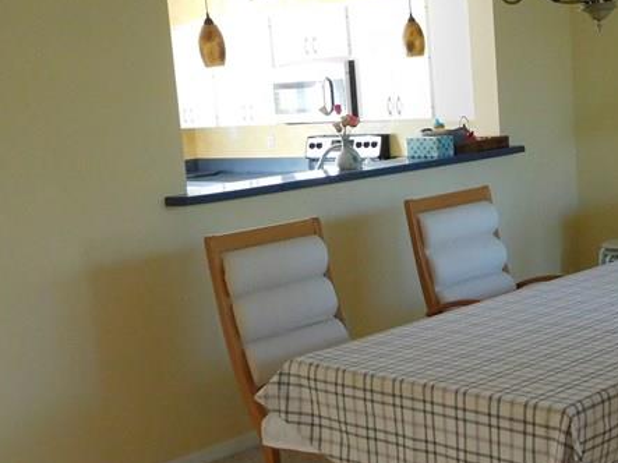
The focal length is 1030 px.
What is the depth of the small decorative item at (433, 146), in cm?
533.2
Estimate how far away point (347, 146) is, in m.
4.660
